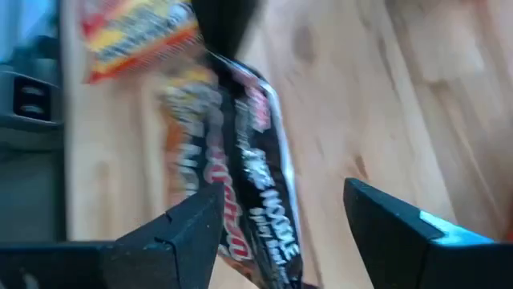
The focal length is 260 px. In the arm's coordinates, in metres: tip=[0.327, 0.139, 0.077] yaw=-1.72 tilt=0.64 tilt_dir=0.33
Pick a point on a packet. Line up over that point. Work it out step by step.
Packet: at (256, 201)
Going straight down, the gripper lands at: (292, 189)
Offset right in the picture ≈ -0.013 m
Offset up in the picture ≈ -0.006 m
Picture right, in the arm's axes = (cos(yaw), sin(yaw)) = (cos(-1.72), sin(-1.72)) = (-0.149, -0.989)
Picture up, in the arm's axes = (-sin(yaw), cos(yaw)) = (0.989, -0.149)
Move = offset right * picture right + offset up * picture up = -0.013 * (-0.149, -0.989) + (-0.006) * (0.989, -0.149) = (-0.004, 0.014) m
Goal = tip + move = (0.327, 0.139) + (-0.004, 0.014) = (0.323, 0.153) m
Distance to move = sqrt((-0.004)^2 + 0.014^2) = 0.015 m
Lined up already (within 0.02 m)? 0.015 < 0.02, so yes
